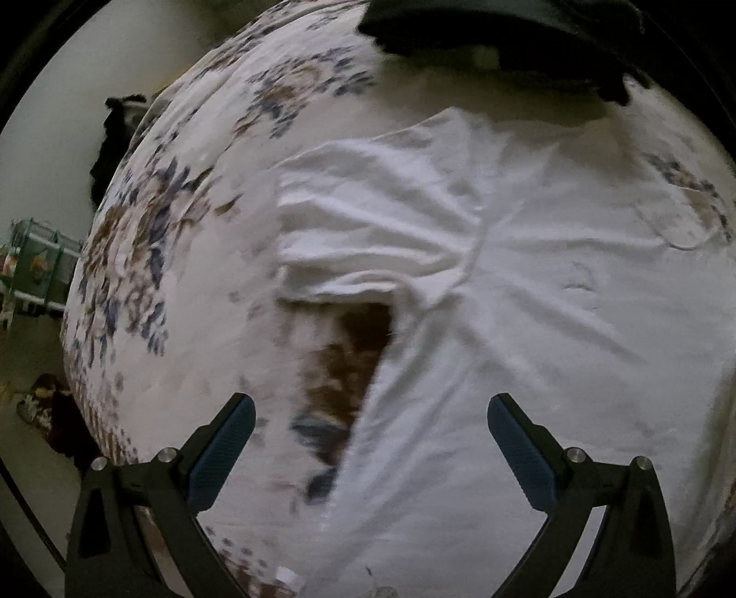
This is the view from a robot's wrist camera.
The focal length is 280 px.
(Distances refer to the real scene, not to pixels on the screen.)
Going straight from point <376, 531> to point <424, 107> covers 35.1 centimeters.
Going straight from point <499, 516> to point <585, 323> covers 14.4 centimeters.
Between point <424, 107> and point <499, 516>, the one more in the foreground is point <499, 516>.
The depth of point <585, 323> is 14.9 centimeters.
The distance from point <571, 239> to point <455, 501> is 19.9 centimeters.
The depth of point <571, 239> is 16.1 centimeters.
The z-distance from the camera to point <281, 544> is 16.3 centimeters.
